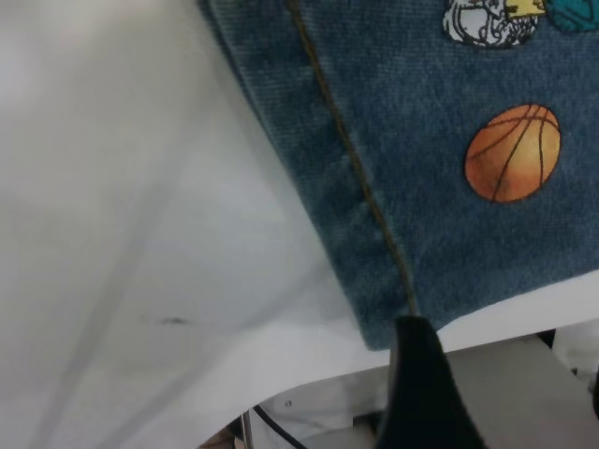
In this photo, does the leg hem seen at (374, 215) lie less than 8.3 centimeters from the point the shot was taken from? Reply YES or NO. NO
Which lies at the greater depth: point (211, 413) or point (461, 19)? That's point (211, 413).
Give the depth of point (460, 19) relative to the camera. Somewhere near 14.3 centimeters.
